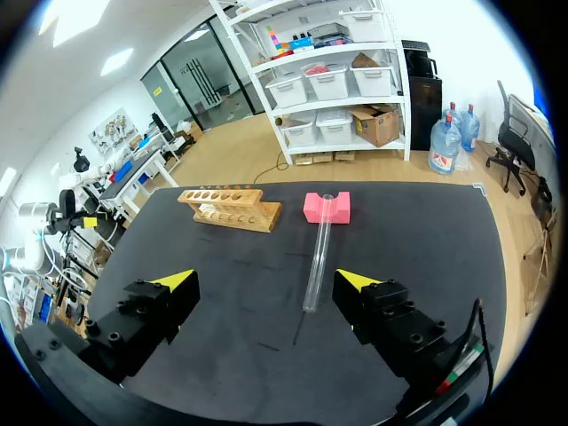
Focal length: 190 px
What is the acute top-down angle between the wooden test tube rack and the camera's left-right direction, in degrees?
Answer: about 13°
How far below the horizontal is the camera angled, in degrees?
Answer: about 45°
